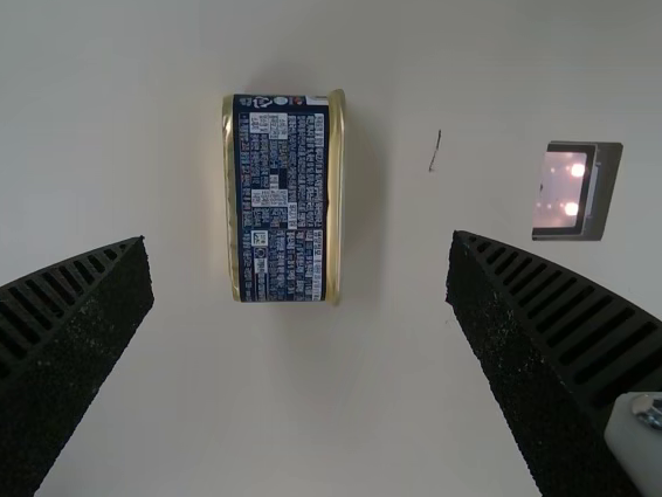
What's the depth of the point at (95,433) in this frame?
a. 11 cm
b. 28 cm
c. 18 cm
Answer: b
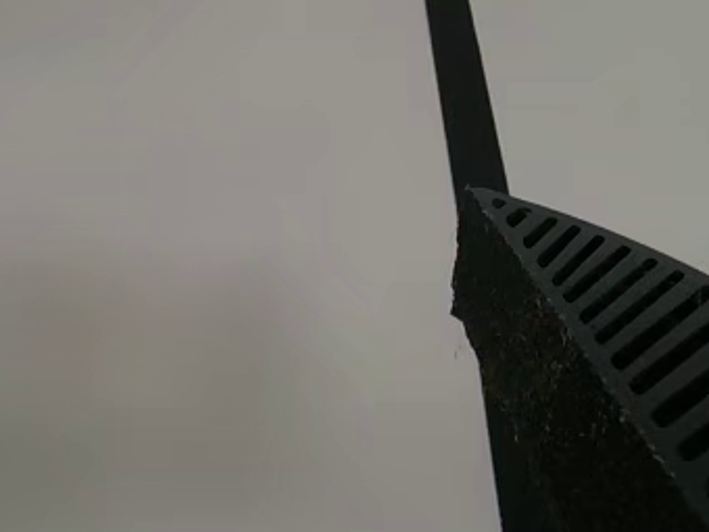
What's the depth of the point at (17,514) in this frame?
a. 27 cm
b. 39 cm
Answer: a
